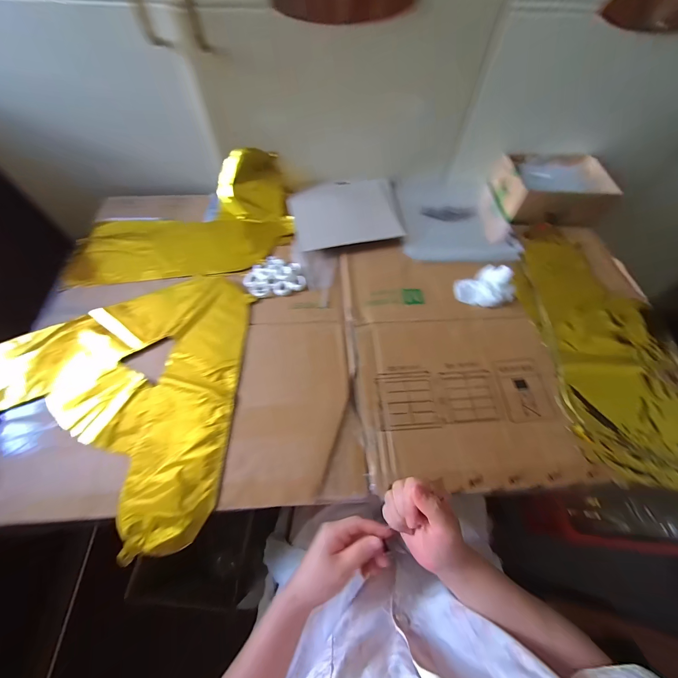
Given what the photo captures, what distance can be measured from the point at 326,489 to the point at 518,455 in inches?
10.03

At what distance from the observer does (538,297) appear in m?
0.495

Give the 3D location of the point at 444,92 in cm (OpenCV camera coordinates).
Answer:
(18.6, -43.4, 51.8)

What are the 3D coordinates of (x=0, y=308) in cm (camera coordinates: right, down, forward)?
(-89.3, -8.2, 77.8)

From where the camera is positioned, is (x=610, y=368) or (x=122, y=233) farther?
(x=122, y=233)

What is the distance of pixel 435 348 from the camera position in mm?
460

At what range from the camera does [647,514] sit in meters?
0.611

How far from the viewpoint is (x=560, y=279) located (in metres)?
0.562

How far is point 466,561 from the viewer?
300mm

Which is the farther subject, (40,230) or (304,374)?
(40,230)

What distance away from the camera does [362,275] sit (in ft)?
1.705

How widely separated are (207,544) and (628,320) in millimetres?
1067

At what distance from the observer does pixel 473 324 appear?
48.3cm

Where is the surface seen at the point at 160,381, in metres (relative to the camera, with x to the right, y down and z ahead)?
(-0.248, 0.059, 0.409)

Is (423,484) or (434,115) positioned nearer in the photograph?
(423,484)

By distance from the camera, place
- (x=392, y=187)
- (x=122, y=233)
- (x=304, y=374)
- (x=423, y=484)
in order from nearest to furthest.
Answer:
1. (x=423, y=484)
2. (x=304, y=374)
3. (x=122, y=233)
4. (x=392, y=187)

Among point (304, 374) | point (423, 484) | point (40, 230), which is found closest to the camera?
point (423, 484)

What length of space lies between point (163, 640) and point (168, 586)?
83.3cm

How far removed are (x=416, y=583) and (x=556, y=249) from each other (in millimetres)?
604

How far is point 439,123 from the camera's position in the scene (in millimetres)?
550

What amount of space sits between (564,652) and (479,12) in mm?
804

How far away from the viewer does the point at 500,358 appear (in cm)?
45.4

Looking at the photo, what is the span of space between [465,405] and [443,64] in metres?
0.564
